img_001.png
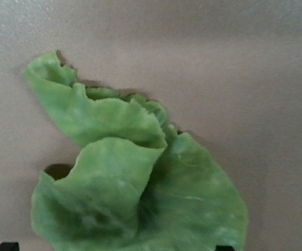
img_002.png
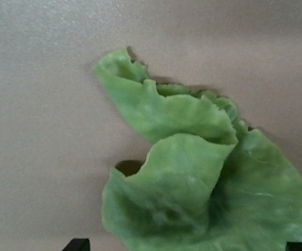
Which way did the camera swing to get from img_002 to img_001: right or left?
Right.
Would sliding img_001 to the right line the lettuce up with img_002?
Yes.
